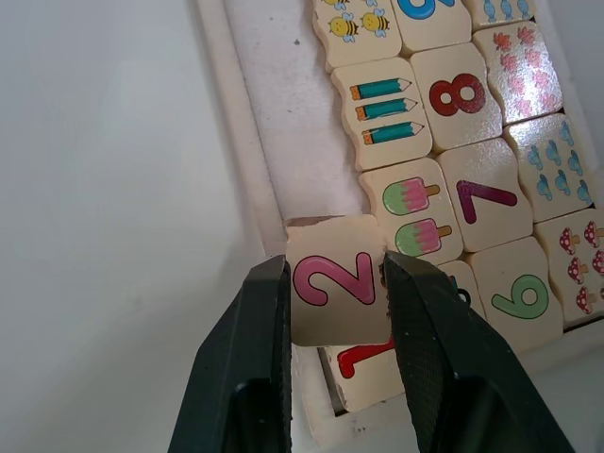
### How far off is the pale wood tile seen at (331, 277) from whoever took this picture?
It's about 0.096 m away.

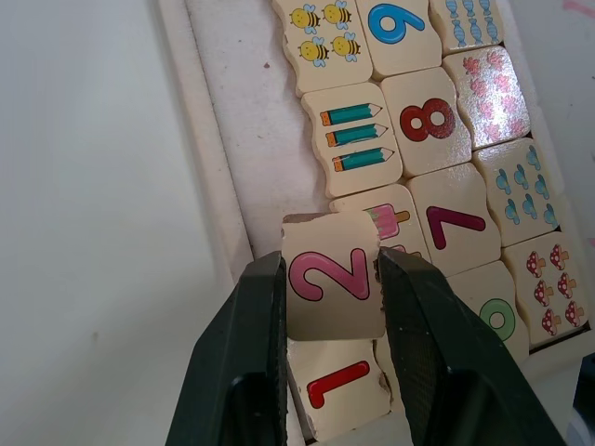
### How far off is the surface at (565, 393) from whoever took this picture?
It's about 0.135 m away.

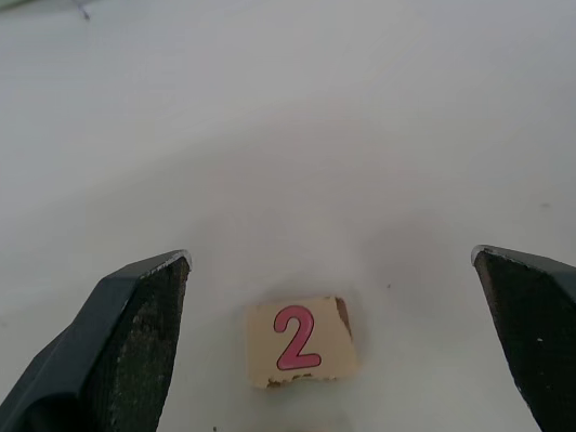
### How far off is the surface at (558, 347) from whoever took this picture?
It's about 0.070 m away.

